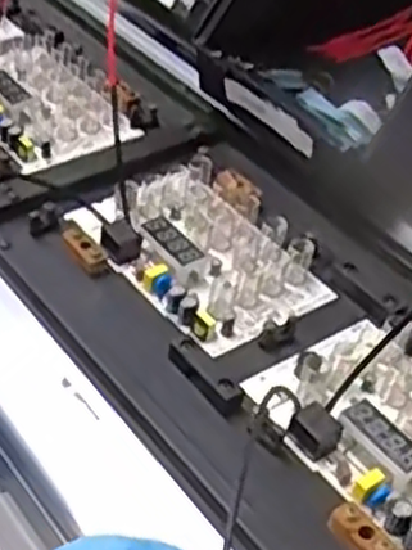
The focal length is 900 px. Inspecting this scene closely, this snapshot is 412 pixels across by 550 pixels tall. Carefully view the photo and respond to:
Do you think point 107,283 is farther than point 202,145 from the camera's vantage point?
No

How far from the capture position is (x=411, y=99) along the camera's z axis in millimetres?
592

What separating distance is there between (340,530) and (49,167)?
0.299 m

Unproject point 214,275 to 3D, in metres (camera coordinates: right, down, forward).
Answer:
(0.005, 0.001, 0.493)

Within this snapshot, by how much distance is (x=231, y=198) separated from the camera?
0.528 m

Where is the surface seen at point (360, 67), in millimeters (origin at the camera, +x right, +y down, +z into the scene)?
(107, -145, 648)

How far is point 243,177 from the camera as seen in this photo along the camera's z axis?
0.548 metres

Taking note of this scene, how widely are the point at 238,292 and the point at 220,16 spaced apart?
19.8cm

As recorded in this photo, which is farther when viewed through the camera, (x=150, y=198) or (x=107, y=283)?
(x=150, y=198)

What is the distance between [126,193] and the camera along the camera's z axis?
51.9 cm

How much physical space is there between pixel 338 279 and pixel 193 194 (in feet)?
0.329

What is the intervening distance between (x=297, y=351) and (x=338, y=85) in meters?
0.262

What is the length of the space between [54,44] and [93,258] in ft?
0.735

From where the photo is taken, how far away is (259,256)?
500mm

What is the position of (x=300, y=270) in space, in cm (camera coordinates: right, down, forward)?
(5.1, -0.2, 50.0)

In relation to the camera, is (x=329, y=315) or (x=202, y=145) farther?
(x=202, y=145)

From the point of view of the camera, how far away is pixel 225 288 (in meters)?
0.485

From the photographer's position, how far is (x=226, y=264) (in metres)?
0.508

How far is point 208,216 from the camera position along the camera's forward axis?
1.716ft

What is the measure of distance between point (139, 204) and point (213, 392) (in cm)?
14.8

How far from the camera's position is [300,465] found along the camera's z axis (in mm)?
412
